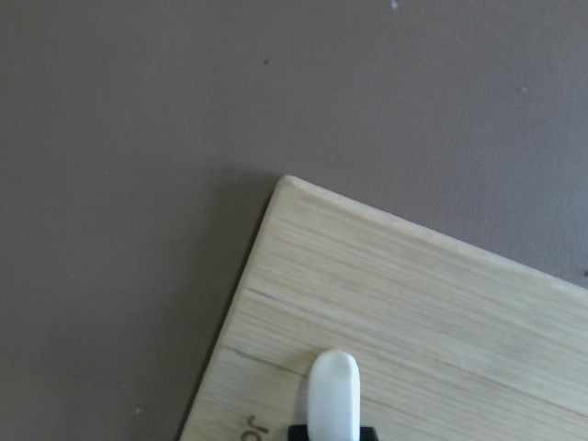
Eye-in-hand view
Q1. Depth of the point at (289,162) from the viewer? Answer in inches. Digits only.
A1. 6.2

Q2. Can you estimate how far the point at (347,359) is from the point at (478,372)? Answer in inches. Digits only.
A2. 1.9

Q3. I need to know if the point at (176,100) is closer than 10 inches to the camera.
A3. Yes.

